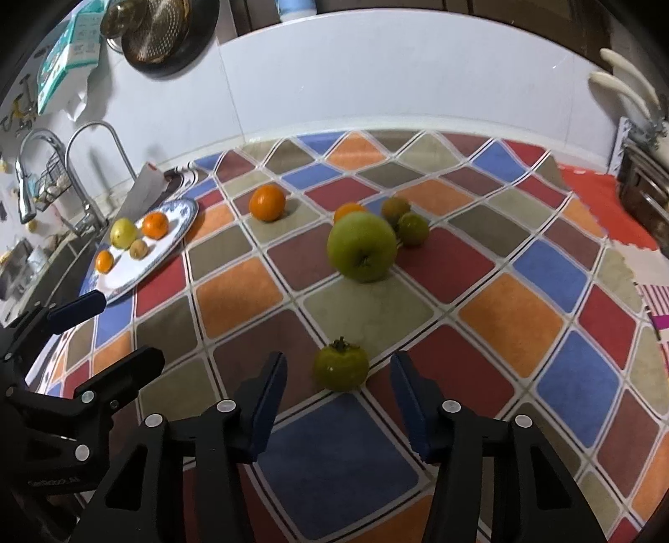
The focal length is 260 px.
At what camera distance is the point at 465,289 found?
17.3 centimetres

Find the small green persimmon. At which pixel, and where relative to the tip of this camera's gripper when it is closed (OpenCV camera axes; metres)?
(341,367), offset (0.000, 0.004, -0.002)

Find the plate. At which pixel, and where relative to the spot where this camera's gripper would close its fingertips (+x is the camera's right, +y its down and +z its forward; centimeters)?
[184,216], offset (-21.7, -13.5, 17.6)

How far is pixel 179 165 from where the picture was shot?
1.317 feet

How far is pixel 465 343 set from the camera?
5.76 inches

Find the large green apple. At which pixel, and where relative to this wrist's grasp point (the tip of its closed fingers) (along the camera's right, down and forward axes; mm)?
(361, 245), offset (14, -63, 33)

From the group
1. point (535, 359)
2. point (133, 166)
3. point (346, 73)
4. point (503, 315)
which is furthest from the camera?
point (133, 166)

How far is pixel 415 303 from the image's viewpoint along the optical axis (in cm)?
17.3

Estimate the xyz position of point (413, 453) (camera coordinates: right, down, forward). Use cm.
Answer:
(3.9, 8.6, 10.9)

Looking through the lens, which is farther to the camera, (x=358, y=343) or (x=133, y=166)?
(x=133, y=166)

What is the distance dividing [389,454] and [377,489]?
0.021m

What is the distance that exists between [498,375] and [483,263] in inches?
3.79

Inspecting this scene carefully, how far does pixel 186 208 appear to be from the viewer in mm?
316

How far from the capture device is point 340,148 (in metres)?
0.348

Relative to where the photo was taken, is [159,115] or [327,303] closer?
[327,303]

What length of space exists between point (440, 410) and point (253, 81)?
469mm

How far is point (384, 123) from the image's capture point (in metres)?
0.332

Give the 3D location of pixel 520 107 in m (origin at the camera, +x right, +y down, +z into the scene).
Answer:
(0.291, -0.287, 0.257)

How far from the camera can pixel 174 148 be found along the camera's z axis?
1.308ft

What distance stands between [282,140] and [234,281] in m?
0.271
